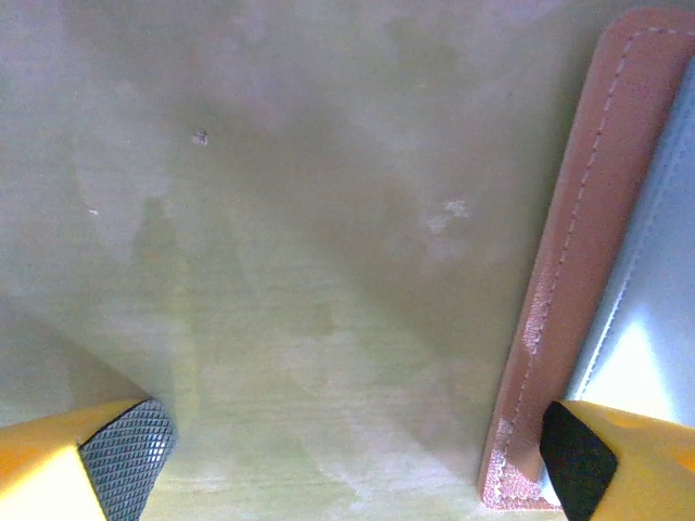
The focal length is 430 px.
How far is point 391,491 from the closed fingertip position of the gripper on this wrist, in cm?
2.5

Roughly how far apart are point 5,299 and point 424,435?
0.285 ft

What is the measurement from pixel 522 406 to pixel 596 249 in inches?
1.38

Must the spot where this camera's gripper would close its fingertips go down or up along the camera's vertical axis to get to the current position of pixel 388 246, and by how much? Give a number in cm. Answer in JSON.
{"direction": "up", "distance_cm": 3.2}

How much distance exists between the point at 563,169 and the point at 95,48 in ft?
0.257

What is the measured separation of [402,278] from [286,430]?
0.136ft

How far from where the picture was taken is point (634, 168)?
0.072 metres

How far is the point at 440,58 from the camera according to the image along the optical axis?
0.223 ft

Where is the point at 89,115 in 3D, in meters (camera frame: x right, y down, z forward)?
(-0.042, -0.023, 0.068)

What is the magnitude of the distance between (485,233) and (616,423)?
1.61 inches

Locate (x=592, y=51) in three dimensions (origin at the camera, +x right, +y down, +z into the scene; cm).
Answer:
(4.0, -3.4, 6.9)

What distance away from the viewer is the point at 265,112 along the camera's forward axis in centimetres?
7.0

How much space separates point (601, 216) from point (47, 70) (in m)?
0.094

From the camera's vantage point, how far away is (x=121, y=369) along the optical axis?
84 millimetres

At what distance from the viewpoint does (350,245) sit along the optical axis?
0.078 m

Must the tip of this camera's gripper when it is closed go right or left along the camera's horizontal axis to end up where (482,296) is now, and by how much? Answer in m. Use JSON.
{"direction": "right", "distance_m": 0.025}

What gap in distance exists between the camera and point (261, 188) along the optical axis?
0.074 metres

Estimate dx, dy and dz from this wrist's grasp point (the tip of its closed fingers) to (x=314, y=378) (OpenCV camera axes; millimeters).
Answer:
(-8, -6, -9)

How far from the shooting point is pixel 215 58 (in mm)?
67

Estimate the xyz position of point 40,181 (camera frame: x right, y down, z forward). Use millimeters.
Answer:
(-52, -13, 71)

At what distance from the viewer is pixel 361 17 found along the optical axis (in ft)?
0.215

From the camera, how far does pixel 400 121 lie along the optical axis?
71 millimetres
